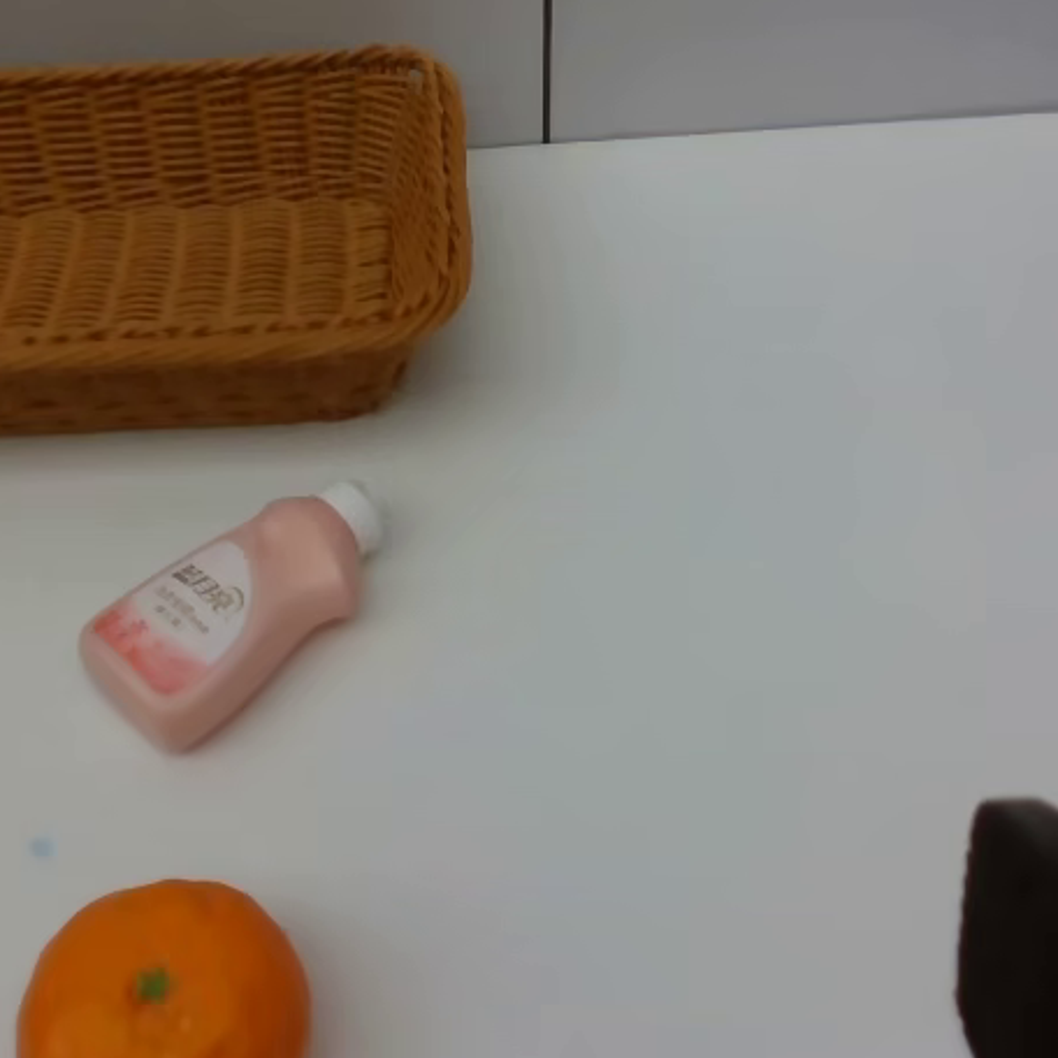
Operator: Compared with the small pink white-capped bottle at 184,650, does the orange at 172,980 have more room between it and the photo's bottom edge?
Robot: no
Operator: Which would take more wrapping paper to cover completely, the light orange-brown basket at 193,242 or the small pink white-capped bottle at 184,650?
Robot: the light orange-brown basket
Operator: If a camera held a short fixed distance away must tile images to capture a whole object, which of the small pink white-capped bottle at 184,650 or the light orange-brown basket at 193,242 would need fewer tiles?
Robot: the small pink white-capped bottle
Operator: If someone looks at this photo as it is, which side, right or left, should they search for the orange at 172,980?
Robot: left
